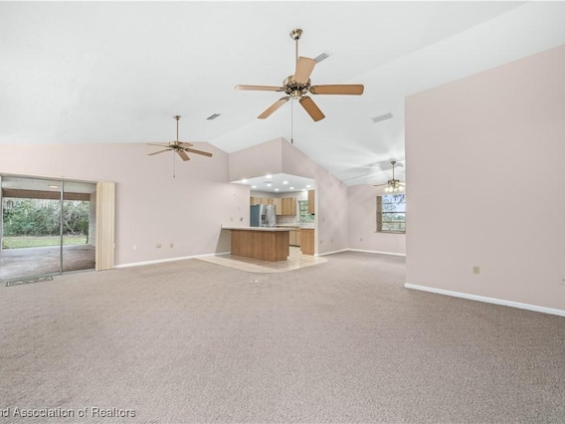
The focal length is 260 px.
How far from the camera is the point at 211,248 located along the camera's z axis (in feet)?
26.7

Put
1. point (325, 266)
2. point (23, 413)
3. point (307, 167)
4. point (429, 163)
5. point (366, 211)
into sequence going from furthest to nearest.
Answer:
point (366, 211) → point (307, 167) → point (325, 266) → point (429, 163) → point (23, 413)

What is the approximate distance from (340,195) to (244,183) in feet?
11.3

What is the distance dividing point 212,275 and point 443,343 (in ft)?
13.7

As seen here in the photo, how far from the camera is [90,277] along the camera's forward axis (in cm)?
524

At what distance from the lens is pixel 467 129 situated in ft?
13.5

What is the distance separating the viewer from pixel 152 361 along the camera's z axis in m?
2.20

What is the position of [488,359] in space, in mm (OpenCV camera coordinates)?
(1762, 1267, 2336)

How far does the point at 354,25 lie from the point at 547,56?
8.67 feet

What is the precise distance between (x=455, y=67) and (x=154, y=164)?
6.62 metres

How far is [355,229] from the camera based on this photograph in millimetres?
9789

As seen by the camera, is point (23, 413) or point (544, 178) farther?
point (544, 178)

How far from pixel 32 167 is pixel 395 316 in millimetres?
6987

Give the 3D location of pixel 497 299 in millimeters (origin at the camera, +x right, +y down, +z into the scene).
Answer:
(3031, 1231, 3856)

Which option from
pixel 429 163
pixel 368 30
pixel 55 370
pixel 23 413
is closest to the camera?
pixel 23 413

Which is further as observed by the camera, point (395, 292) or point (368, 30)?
point (395, 292)

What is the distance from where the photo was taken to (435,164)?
442 centimetres

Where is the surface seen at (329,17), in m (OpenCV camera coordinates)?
(0.48, -2.04, 2.78)

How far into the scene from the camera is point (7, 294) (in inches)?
159

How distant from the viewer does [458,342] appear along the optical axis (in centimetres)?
265

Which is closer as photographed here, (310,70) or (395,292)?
(310,70)

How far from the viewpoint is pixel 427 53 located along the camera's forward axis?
3615 millimetres

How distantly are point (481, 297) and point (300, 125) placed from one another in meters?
4.61
